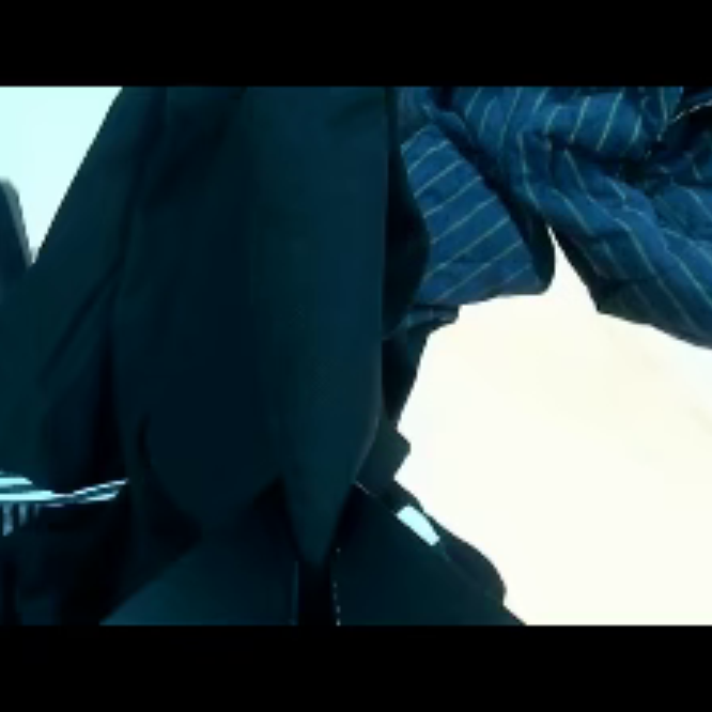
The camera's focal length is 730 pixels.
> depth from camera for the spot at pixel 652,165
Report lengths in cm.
51.7 cm
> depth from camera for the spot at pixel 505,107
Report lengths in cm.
53.2 cm
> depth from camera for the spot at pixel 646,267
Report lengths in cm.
49.1 cm
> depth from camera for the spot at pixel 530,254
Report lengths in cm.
54.7 cm
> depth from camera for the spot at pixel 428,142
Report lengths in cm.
54.1 cm
